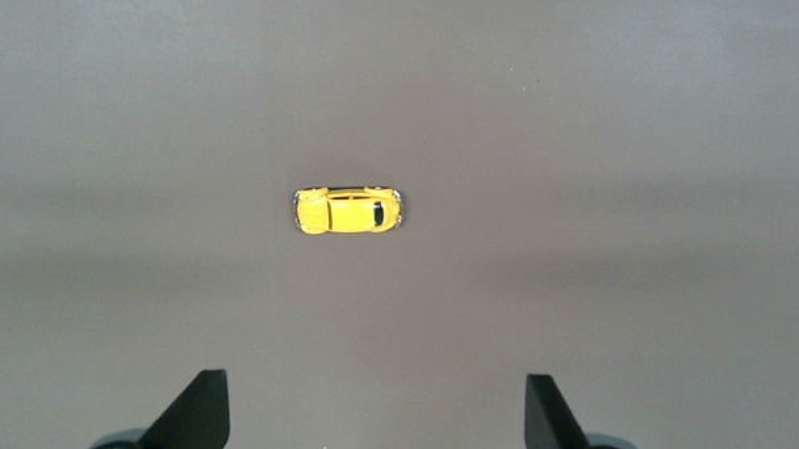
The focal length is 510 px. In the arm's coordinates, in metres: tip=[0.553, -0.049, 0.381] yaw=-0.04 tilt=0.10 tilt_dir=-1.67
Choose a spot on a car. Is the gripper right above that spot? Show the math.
Car: at (325, 210)
Going straight down, the gripper lands at: (402, 181)
Error right in the picture ~ -0.078 m
Error up in the picture ~ -0.025 m
Picture right, in the arm's axes = (cos(yaw), sin(yaw)) = (cos(-0.04), sin(-0.04)) = (0.999, -0.040)
Picture up, in the arm's axes = (-sin(yaw), cos(yaw)) = (0.040, 0.999)
Move = error right * picture right + error up * picture up = -0.078 * (0.999, -0.040) + (-0.025) * (0.040, 0.999) = (-0.079, -0.022) m
Goal = tip + move = (0.553, -0.049) + (-0.079, -0.022) = (0.474, -0.071) m
Length of the move = sqrt((-0.079)**2 + (-0.022)**2) = 0.082 m
Lined up (within 0.02 m)? 0.082 >= 0.02, so no
